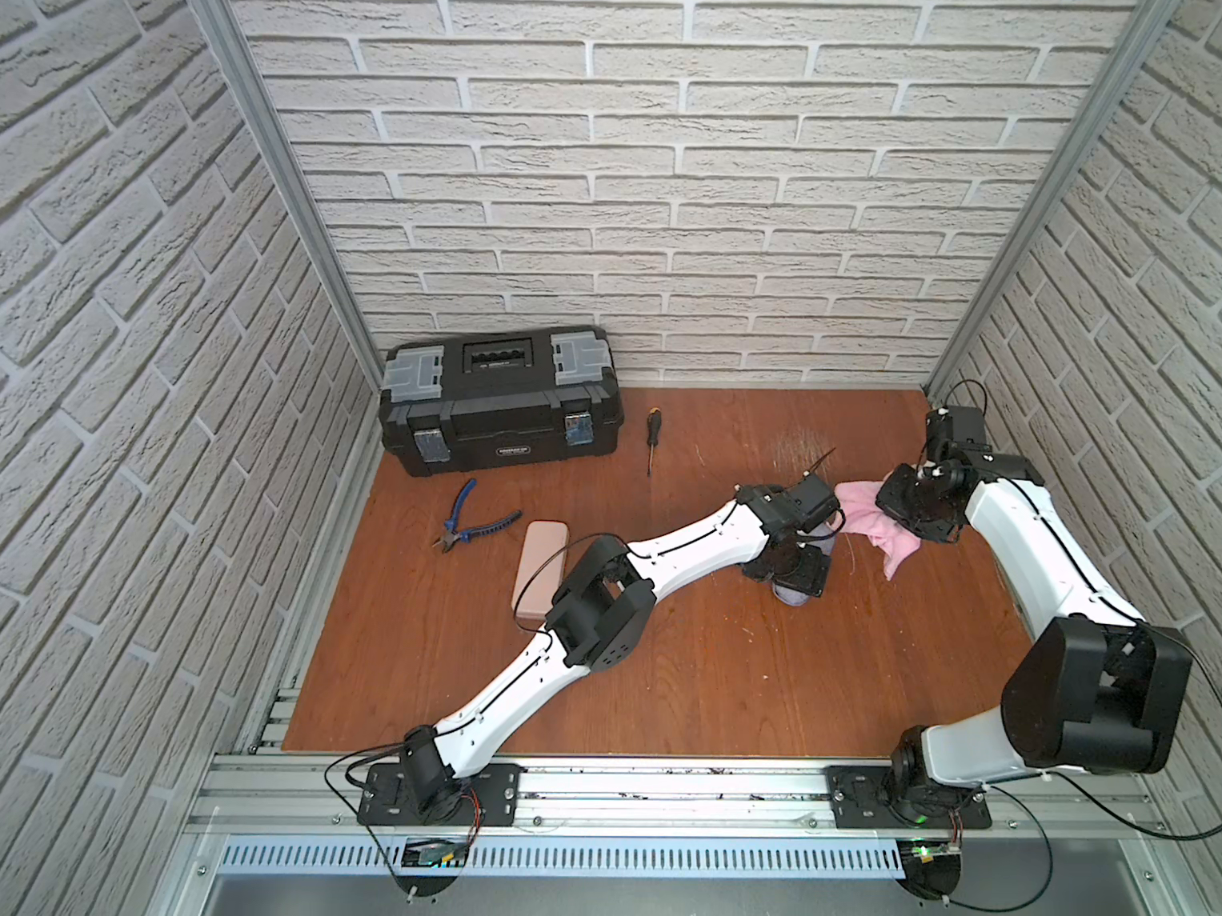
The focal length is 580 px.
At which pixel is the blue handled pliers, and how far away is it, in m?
(452, 534), 0.984 m
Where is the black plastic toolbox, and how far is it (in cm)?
(547, 395), 97.4 cm
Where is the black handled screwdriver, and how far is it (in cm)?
(652, 426), 114.2 cm
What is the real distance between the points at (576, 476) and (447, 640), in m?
0.358
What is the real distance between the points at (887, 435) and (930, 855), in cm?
69.5
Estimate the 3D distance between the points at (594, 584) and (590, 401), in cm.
42.3
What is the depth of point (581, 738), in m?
0.804
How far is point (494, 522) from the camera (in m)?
1.014
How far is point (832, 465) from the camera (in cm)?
110.9
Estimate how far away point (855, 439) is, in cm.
114.3
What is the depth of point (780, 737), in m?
0.808
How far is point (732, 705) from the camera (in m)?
0.835
